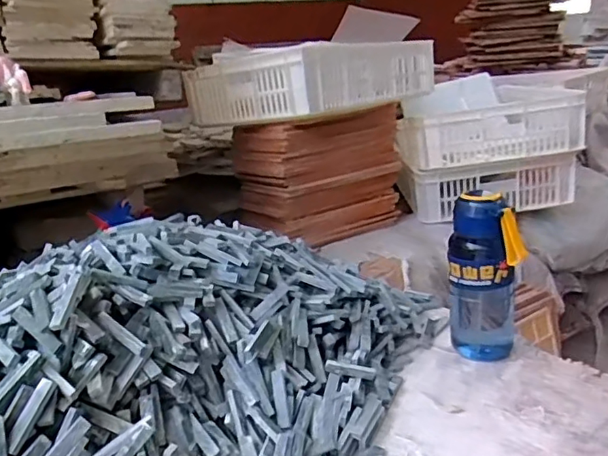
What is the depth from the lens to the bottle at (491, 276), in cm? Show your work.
Edge pixels: (497, 193), (471, 360)
Real size across the view ~ 22.1 cm
Size in pixels = sqrt((497 - 471)**2 + (360 - 193)**2) = 169 px
Focal length ~ 540 px
Distance = focal length * real size / size in pixels = 540 * 22.1 / 169 = 70.6 cm
